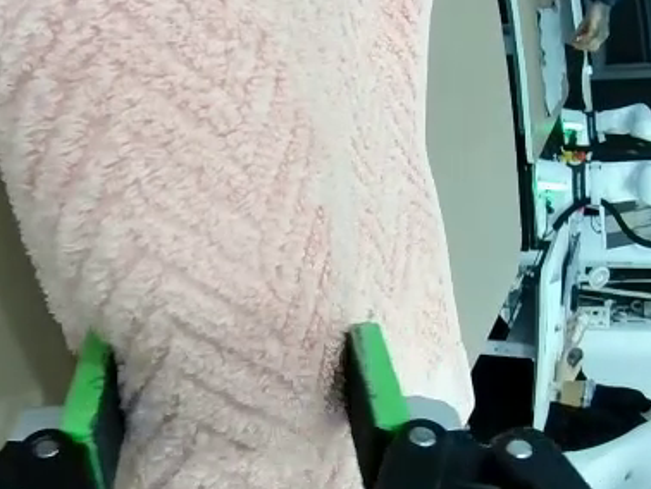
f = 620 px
Prompt: depth of the spot at pixel 541,419
[mm] Digits only.
Response: 1843

Prompt: Estimate the distance between the camera and the spot at pixel 166,360. [mm] Digits only.
Response: 126

Prompt: What's the camera depth reading for the spot at pixel 612,300 (mm)? Digits only.
Response: 4456

Prompt: Quick one: the spot at pixel 398,52 or the spot at pixel 607,90, which is farther out from the camera?
Response: spot at pixel 607,90

